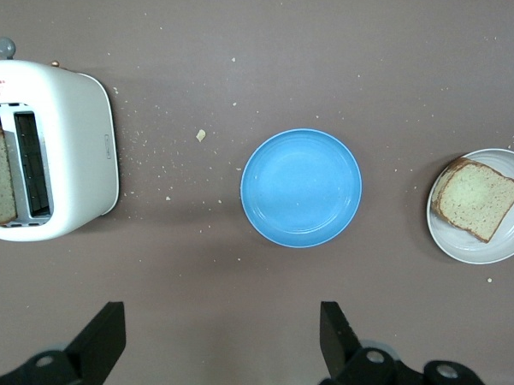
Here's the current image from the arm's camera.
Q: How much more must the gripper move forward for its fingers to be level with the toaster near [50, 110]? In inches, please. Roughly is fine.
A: 9 in
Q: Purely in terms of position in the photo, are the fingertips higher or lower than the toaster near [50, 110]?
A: lower
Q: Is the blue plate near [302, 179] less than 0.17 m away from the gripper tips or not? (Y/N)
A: N
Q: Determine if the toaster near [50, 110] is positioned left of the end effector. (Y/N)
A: Y
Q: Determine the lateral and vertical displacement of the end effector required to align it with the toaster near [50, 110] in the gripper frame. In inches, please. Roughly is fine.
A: 9 in left, 5 in up
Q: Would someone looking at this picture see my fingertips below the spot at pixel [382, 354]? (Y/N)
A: N
